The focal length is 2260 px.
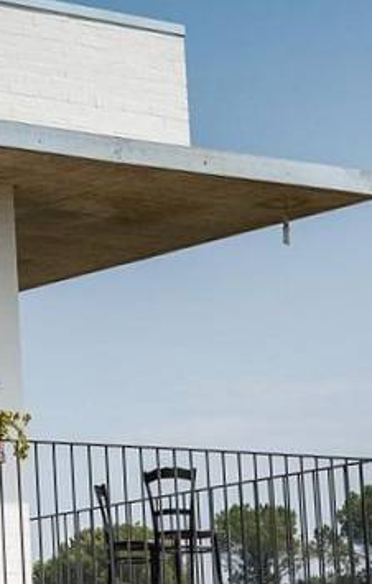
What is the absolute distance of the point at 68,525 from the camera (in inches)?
723

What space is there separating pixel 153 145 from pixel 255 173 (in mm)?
895

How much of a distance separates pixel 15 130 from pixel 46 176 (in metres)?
0.99

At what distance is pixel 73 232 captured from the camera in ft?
59.5

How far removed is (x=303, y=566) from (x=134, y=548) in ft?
4.12

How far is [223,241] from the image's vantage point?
1869cm

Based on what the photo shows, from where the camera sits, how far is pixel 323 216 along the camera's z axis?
58.2 ft

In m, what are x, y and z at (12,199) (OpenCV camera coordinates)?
(-1.28, -0.68, 16.70)

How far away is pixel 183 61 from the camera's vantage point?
58.0 ft

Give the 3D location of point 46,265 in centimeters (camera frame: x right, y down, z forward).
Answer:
(-120, -23, 1942)

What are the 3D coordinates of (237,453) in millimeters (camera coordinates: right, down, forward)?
(375, 1168, 16363)

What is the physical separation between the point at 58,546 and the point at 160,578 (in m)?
1.04

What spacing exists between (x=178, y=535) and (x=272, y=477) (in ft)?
2.99

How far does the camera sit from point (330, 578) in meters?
32.1

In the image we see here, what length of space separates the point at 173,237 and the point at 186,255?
3.28 ft

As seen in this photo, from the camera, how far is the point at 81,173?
52.8 ft

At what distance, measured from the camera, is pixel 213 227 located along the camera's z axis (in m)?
18.1

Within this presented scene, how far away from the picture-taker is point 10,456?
16.2 metres
